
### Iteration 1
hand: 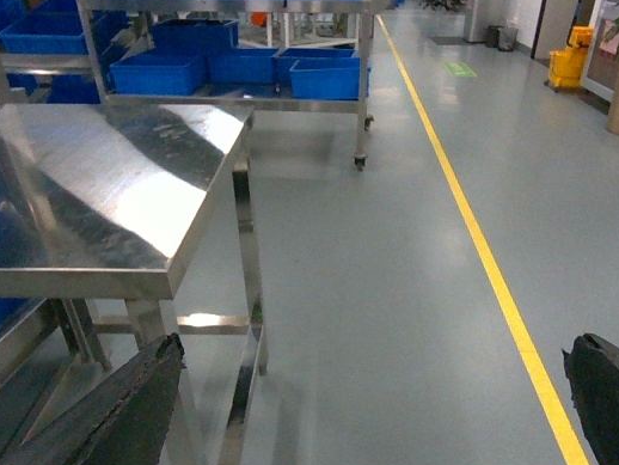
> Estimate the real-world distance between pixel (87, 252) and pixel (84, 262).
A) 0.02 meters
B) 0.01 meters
A) 0.02 meters
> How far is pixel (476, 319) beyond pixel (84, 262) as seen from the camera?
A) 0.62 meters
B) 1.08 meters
B) 1.08 meters
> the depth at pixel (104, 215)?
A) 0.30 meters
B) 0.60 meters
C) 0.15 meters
B) 0.60 meters

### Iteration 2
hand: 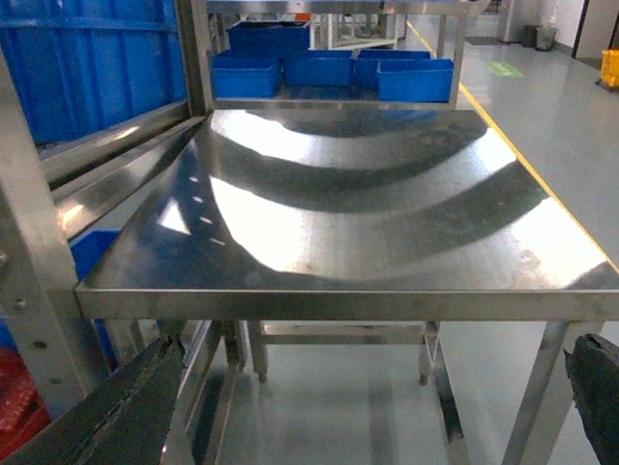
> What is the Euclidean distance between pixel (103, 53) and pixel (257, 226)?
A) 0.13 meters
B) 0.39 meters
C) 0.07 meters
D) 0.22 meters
B) 0.39 meters
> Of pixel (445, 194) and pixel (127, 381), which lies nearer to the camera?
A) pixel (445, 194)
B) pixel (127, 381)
B) pixel (127, 381)
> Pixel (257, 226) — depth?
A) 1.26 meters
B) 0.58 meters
B) 0.58 meters
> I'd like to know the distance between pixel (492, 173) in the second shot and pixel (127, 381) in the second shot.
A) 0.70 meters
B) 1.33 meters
A) 0.70 meters
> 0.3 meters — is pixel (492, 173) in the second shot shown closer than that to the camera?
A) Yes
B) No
B) No
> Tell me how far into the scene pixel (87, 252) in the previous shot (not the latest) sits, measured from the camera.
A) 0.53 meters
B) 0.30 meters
A) 0.53 meters
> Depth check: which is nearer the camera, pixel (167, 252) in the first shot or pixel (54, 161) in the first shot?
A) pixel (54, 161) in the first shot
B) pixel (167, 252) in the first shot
B) pixel (167, 252) in the first shot
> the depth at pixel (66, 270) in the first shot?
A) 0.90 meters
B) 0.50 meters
B) 0.50 meters
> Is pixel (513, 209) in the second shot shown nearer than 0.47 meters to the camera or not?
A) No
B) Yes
A) No
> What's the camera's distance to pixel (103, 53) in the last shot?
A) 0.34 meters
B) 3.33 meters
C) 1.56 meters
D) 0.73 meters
D) 0.73 meters
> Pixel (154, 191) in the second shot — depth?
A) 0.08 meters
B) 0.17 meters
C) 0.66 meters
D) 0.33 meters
C) 0.66 meters
